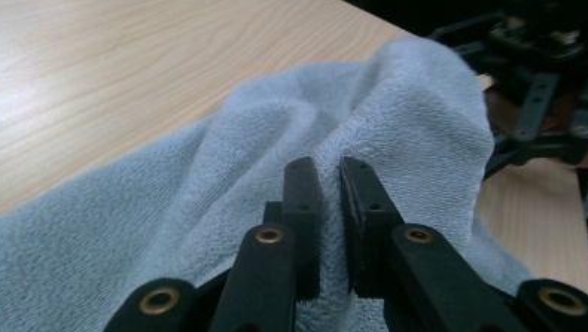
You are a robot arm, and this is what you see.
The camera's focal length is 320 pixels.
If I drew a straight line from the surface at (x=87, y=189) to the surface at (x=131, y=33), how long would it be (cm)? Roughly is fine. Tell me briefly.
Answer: approx 18 cm
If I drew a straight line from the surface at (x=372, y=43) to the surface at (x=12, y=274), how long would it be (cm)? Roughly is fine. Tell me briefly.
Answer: approx 41 cm
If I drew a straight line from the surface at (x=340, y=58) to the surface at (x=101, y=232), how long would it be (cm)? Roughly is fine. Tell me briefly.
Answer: approx 29 cm
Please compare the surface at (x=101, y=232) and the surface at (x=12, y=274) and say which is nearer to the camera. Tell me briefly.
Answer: Pretty sure it's the surface at (x=12, y=274).
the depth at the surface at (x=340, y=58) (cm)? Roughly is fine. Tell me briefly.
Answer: Looks like 36 cm.
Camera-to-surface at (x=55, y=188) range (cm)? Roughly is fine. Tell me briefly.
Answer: Around 16 cm.
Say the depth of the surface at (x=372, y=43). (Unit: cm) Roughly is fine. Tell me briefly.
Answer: The surface at (x=372, y=43) sits about 41 cm away.
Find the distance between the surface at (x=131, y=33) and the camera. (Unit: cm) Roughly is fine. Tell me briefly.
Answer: It's 29 cm away.
